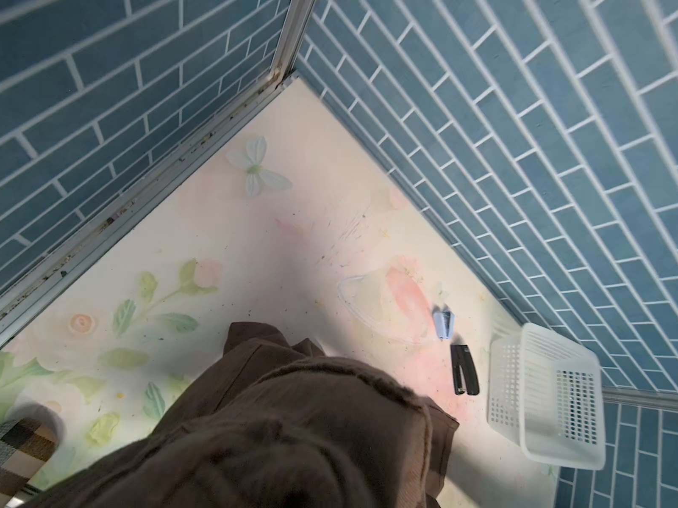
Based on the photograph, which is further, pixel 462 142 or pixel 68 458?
pixel 462 142

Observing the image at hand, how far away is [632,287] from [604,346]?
236mm

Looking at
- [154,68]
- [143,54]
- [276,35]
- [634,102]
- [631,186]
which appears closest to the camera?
[143,54]

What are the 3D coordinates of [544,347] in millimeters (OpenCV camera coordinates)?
(539, 232, 727)

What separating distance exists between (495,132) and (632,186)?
223mm

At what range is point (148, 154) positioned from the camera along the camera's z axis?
17.78 inches

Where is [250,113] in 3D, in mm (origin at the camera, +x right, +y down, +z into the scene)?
(-167, -243, 553)

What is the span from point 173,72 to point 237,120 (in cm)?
17.7

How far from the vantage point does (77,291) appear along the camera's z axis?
0.367 metres

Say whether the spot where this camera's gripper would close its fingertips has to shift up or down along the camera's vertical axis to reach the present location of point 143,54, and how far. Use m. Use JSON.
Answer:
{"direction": "up", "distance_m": 0.251}

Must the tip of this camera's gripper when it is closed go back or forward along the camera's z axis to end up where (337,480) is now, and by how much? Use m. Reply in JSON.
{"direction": "back", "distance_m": 0.023}

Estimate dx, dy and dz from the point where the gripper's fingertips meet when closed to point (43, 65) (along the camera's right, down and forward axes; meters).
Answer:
(-0.227, -0.194, 0.143)

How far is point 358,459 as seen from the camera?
0.367 feet

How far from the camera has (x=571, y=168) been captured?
493mm

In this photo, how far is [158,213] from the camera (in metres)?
0.433

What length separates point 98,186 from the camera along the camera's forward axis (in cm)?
39.5

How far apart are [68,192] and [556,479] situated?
3.931 feet

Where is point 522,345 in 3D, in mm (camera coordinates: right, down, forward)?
(407, 192, 616)

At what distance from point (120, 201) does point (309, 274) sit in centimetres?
31.7

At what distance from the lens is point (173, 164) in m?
0.503

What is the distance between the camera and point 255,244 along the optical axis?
0.491m

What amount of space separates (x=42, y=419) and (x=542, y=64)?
779 millimetres

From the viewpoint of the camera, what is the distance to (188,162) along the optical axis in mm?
501

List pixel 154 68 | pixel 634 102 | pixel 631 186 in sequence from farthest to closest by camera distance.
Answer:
pixel 631 186 > pixel 634 102 > pixel 154 68

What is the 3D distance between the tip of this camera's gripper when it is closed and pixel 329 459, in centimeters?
1.1

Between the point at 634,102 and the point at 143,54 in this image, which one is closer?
the point at 143,54

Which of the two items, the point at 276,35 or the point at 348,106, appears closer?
the point at 276,35
